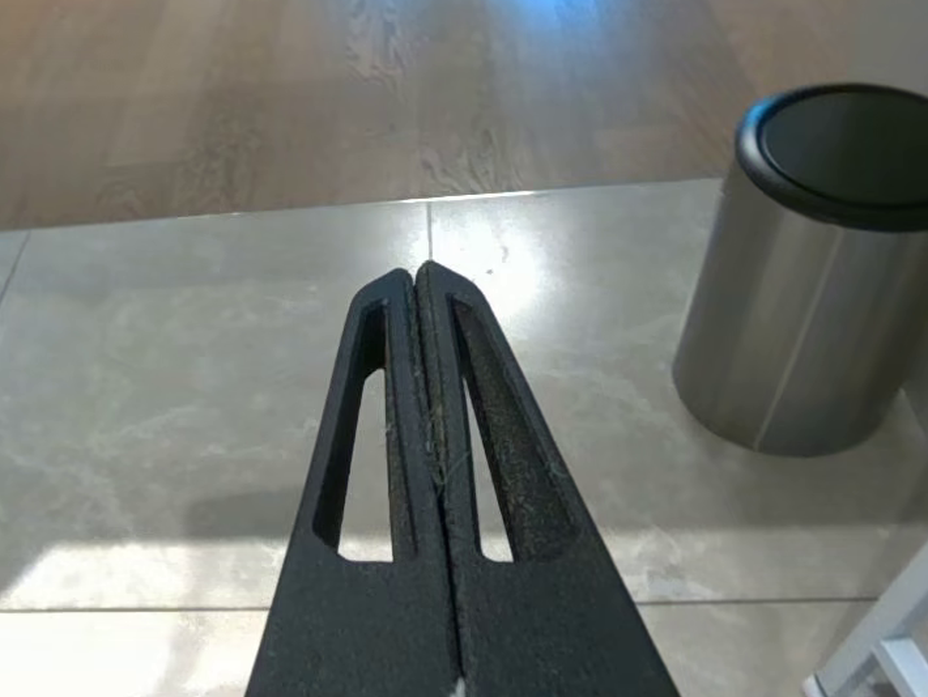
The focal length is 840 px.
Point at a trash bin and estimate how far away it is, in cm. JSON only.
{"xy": [864, 177], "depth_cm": 68.0}
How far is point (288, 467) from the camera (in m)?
0.894
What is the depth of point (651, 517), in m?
0.805
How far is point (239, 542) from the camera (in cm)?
84.7
